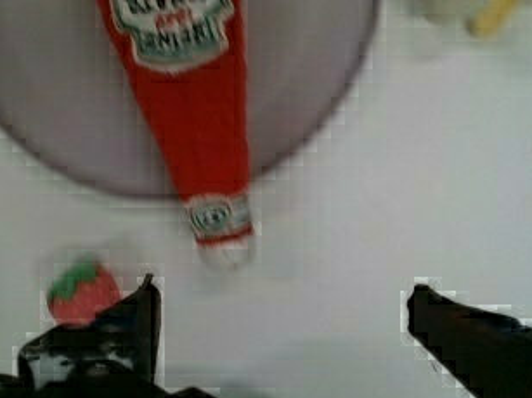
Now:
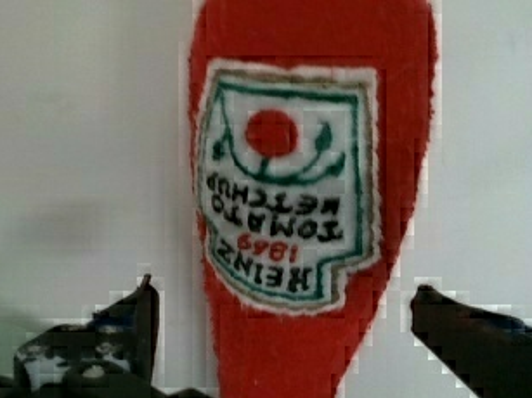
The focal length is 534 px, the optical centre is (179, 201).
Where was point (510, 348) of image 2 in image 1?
on the gripper
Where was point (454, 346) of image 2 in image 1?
on the gripper
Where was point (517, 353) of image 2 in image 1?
on the gripper
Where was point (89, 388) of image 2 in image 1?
on the gripper
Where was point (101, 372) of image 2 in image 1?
on the gripper
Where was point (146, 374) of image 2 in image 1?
on the gripper
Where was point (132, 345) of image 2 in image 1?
on the gripper
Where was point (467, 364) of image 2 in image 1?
on the gripper
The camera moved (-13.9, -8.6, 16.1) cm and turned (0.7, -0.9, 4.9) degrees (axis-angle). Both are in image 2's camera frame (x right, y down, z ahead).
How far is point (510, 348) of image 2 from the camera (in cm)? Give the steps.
Match in image 1: it moves with the camera, so can't triangulate
Estimated depth ≈ 12.3 cm
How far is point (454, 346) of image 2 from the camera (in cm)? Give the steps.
Match in image 1: it moves with the camera, so can't triangulate
Estimated depth ≈ 14.8 cm
